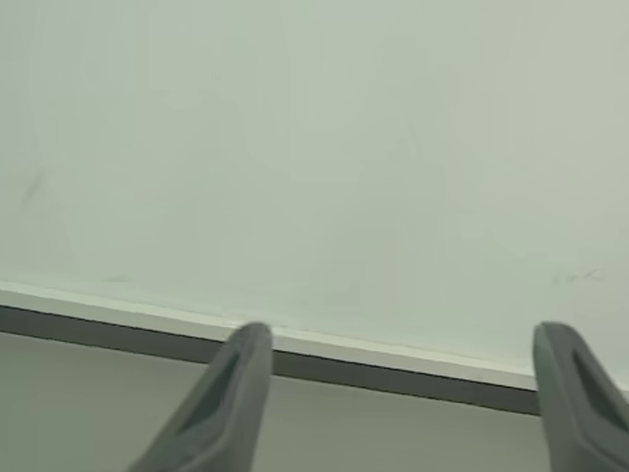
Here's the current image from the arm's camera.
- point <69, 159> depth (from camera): 26.5 inches.
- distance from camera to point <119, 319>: 29.2 inches.
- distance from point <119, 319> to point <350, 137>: 12.8 inches.
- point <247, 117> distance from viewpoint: 25.2 inches.
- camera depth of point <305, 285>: 28.3 inches.
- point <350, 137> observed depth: 25.2 inches.
